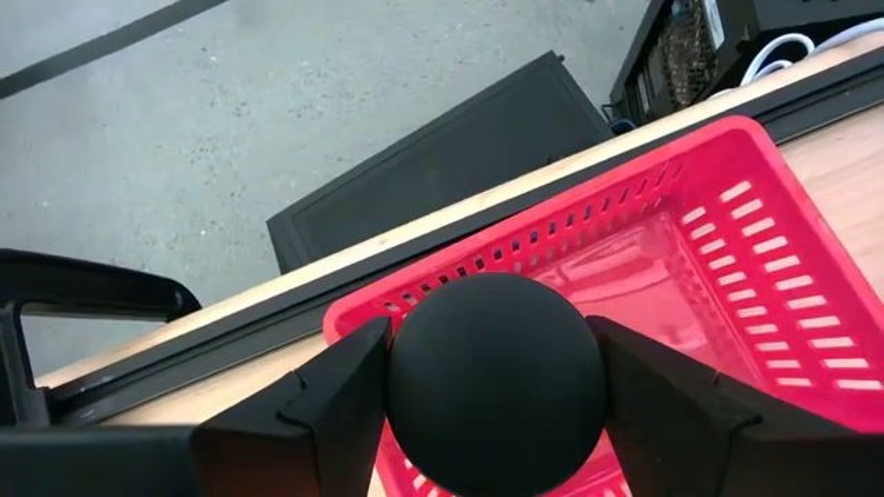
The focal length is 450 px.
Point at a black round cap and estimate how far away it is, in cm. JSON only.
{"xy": [495, 373], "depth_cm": 8.8}
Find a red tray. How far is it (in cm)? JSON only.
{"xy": [685, 247], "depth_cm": 18.5}
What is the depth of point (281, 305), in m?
0.186
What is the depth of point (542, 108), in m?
0.576
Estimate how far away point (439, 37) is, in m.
1.137
